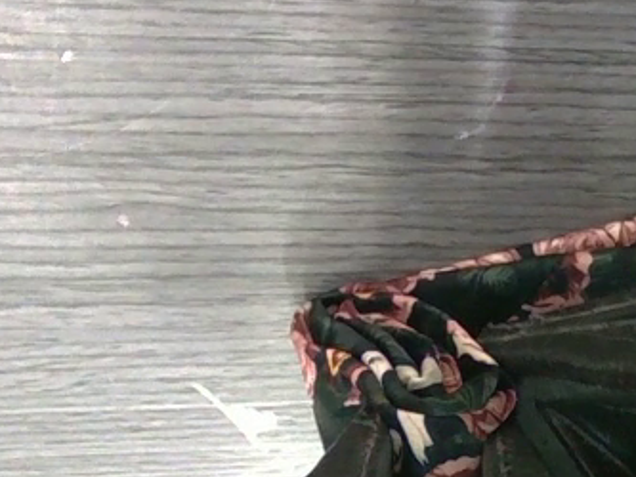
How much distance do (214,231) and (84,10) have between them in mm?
43

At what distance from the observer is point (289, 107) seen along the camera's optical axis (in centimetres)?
15.0

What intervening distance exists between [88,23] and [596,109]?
8.8 cm

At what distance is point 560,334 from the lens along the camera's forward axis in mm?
128

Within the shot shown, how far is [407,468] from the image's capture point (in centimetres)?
12.7

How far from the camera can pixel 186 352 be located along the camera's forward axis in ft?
0.572

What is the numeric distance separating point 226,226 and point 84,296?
32mm

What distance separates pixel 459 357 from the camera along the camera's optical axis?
0.134 metres

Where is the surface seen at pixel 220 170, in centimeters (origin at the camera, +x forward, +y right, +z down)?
(15.5, -1.7, -1.2)

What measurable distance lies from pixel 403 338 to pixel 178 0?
6.6 centimetres

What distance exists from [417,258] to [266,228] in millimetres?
30

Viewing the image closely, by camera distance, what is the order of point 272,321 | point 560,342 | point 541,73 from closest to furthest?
point 560,342 → point 541,73 → point 272,321

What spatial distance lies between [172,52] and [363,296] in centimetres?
5.4

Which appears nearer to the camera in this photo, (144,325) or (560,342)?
(560,342)

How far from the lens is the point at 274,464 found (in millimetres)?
190

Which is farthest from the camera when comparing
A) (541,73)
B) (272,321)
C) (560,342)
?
(272,321)

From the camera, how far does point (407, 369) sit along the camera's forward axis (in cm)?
13.3

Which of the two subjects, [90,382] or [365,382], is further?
[90,382]

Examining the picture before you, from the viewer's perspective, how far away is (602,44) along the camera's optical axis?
14.4 centimetres

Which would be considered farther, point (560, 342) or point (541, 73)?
point (541, 73)

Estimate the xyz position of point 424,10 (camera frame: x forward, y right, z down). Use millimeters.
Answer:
(142, 18, -38)

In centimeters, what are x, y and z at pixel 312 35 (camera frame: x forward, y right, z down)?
(14.4, 0.0, -3.4)

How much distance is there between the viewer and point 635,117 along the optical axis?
0.150 metres
